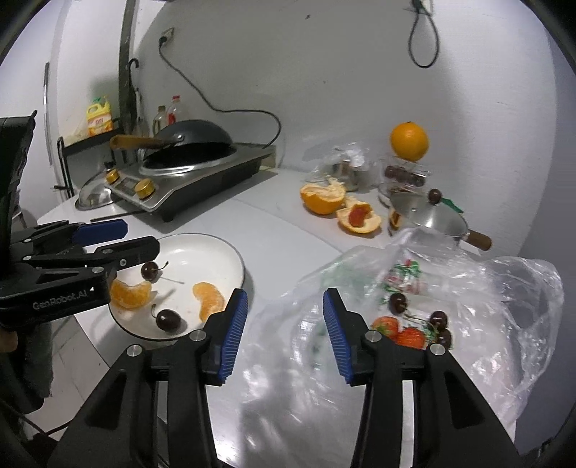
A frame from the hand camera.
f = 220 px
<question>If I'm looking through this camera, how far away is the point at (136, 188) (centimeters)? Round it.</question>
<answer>The depth is 34 cm.</answer>
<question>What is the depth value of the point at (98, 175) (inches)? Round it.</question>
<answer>About 21 in from the camera.</answer>
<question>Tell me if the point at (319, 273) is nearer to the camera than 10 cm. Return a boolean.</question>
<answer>false</answer>
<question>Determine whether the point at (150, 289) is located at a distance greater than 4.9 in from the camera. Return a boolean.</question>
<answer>true</answer>
